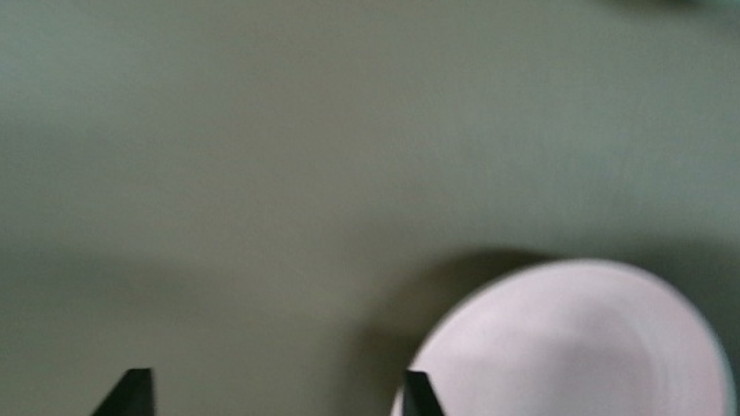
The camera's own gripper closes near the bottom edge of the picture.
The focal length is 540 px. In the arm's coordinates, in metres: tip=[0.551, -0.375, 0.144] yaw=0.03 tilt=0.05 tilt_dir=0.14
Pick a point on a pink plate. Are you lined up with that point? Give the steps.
Pink plate: pixel (566, 383)
Where the gripper would land: (278, 296)
Offset right in the image ≈ 0.165 m
Offset up in the image ≈ -0.054 m
Image right, in the arm's axes = (cos(yaw), sin(yaw)) = (cos(0.03), sin(0.03)) = (1.000, 0.030)
Image up, in the arm's axes = (-sin(yaw), cos(yaw)) = (-0.030, 1.000)
Move = offset right * image right + offset up * image up = 0.165 * (1.000, 0.030) + (-0.054) * (-0.030, 1.000) = (0.167, -0.049) m
New position = tip + move = (0.551, -0.375) + (0.167, -0.049) = (0.718, -0.424) m
Length of the move = sqrt(0.167^2 + (-0.049)^2) = 0.174 m
Lined up (within 0.02 m)? 0.174 >= 0.02, so no
